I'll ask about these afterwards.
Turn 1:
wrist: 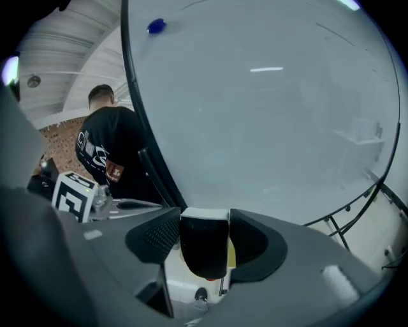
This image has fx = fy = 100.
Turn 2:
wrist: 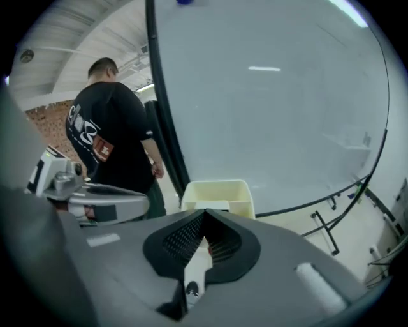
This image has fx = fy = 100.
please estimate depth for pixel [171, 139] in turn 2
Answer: The distance from the camera to pixel [171, 139] in turn 2 is 15.0cm.
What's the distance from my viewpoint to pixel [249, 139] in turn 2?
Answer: As far as I can tell, pixel [249, 139] in turn 2 is 14.0cm from the camera.
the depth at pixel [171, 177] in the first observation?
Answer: Seen from the camera, pixel [171, 177] in the first observation lies at a depth of 15.9cm.
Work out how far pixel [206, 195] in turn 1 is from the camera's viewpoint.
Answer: Looking through the camera, pixel [206, 195] in turn 1 is about 16.8cm away.
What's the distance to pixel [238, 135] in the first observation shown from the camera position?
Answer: The camera sees pixel [238, 135] in the first observation shown at a depth of 11.3cm.
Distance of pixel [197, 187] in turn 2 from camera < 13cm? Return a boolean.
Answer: false
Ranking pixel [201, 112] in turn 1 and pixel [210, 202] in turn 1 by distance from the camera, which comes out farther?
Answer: Of the two, pixel [201, 112] in turn 1 and pixel [210, 202] in turn 1, the farther is pixel [210, 202] in turn 1.
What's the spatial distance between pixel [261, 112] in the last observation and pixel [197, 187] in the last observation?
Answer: The vector from pixel [261, 112] in the last observation to pixel [197, 187] in the last observation has a length of 17.3cm.
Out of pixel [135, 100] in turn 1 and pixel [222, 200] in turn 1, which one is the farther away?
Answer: Of pixel [135, 100] in turn 1 and pixel [222, 200] in turn 1, the one with the larger depth is pixel [222, 200] in turn 1.
